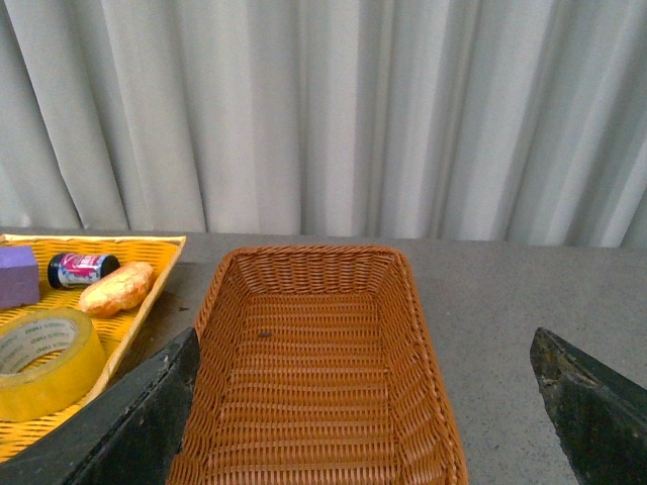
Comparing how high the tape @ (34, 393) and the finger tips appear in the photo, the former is lower.
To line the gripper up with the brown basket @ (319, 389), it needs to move 13 millimetres to the left.
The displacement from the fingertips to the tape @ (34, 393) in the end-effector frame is 275 millimetres to the left, 230 millimetres down and 173 millimetres forward.
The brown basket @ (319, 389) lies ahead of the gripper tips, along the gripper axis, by 205 millimetres.
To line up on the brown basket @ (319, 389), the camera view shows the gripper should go down.
